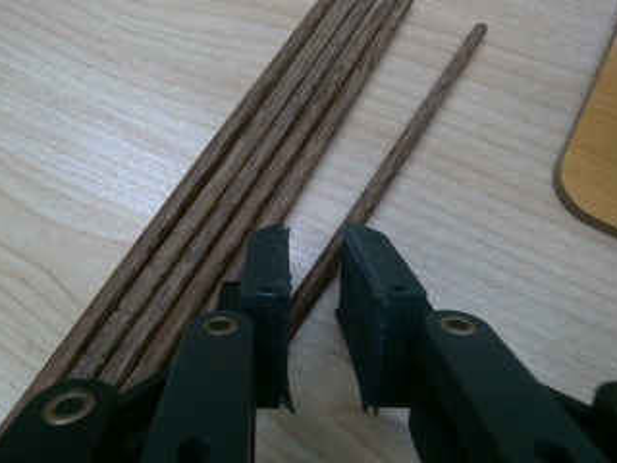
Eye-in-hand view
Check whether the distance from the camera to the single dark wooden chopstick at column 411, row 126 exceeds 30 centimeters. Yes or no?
No.
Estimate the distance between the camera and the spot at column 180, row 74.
Around 13.4 centimeters.
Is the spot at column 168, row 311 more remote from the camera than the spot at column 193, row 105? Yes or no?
No.
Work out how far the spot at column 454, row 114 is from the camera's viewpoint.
Around 13.2 centimeters.
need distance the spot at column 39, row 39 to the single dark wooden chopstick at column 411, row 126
Around 13.0 centimeters.
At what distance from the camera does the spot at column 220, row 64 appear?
Around 13.6 centimeters.
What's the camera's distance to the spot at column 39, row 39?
Around 13.8 centimeters.
